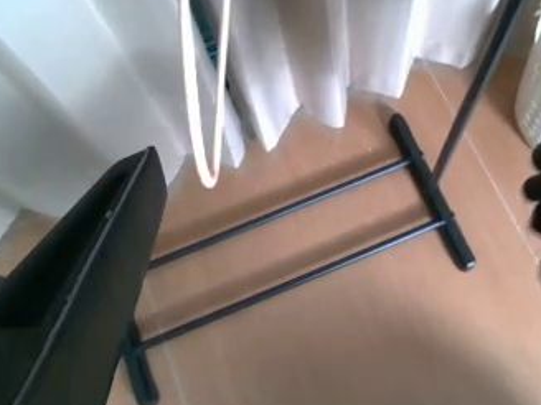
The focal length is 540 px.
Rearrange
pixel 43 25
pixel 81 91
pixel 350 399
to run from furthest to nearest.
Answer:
pixel 350 399 → pixel 81 91 → pixel 43 25

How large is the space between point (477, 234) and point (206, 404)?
0.70m

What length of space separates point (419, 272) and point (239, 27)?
2.207ft

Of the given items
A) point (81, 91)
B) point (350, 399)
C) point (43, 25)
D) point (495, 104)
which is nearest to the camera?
point (43, 25)

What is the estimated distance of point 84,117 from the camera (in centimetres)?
92.2

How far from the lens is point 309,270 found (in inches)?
47.89

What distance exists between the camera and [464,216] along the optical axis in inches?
47.46

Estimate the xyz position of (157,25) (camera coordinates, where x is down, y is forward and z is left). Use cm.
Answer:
(-26.2, 80.3, 16.4)

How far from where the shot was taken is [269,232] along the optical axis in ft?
4.11

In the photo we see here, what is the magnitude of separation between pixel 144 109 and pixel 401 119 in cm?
59.2

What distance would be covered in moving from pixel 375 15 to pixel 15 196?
2.687 ft

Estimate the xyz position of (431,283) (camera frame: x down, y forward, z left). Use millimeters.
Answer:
(181, 1173, -358)

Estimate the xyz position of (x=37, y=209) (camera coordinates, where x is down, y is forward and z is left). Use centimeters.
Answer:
(1.4, 123.9, 50.8)

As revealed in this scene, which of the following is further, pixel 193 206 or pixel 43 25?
pixel 193 206

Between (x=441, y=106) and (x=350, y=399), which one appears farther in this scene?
(x=441, y=106)

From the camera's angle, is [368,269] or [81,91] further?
[368,269]

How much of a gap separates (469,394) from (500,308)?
0.639 ft

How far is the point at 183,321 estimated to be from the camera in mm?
1219

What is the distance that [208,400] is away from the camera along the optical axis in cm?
116.6

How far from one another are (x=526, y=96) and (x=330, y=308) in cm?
63.5

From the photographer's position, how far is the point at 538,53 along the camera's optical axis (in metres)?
0.98

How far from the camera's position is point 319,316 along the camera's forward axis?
1.19 meters

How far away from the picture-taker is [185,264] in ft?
4.12
